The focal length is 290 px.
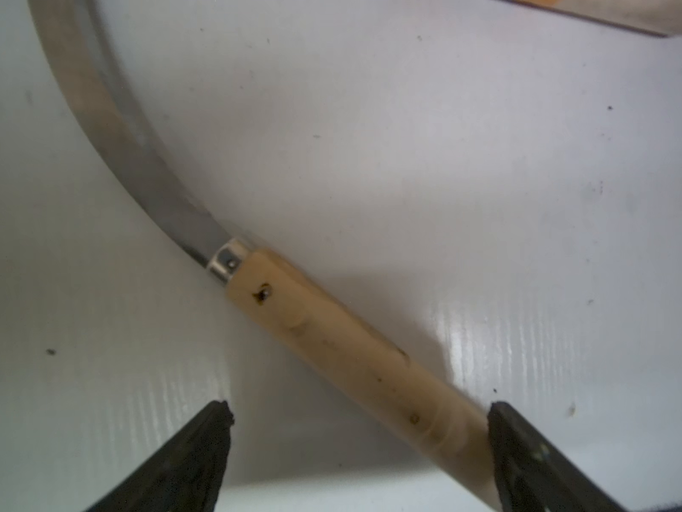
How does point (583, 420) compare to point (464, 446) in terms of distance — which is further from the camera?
point (583, 420)

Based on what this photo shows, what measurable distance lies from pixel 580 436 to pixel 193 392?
15.8 cm

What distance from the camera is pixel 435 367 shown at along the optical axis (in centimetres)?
11.2

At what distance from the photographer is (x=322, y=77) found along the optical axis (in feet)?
0.344

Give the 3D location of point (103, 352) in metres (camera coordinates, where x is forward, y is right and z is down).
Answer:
(0.108, -0.085, 0.032)

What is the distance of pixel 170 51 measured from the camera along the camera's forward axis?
0.104 metres

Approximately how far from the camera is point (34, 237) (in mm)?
106

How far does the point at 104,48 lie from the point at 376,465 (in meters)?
0.174

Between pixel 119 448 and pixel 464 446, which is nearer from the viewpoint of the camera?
pixel 464 446

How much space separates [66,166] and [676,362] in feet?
0.820

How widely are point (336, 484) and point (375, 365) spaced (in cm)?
5.8

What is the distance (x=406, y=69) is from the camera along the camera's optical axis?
10.5cm

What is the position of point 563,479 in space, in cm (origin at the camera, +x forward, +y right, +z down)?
(6.1, 5.0, 4.7)

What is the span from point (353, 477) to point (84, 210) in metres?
0.136

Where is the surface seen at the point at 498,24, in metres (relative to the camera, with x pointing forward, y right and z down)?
(0.105, 0.060, -0.083)

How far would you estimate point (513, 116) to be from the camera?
0.349 feet

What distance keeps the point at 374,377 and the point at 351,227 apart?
0.163ft

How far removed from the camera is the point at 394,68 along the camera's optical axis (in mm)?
105

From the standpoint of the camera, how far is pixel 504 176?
0.108 metres

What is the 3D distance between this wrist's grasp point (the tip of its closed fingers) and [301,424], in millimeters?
29

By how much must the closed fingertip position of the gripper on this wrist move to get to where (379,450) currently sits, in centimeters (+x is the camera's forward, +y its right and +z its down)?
(1.8, 0.9, 2.2)

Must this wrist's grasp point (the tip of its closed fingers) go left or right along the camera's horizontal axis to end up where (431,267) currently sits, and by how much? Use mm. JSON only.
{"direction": "right", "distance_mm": 29}

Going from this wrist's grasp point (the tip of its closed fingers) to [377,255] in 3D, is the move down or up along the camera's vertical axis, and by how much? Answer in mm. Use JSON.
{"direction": "up", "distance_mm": 50}

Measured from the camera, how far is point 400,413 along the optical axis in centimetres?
9.0
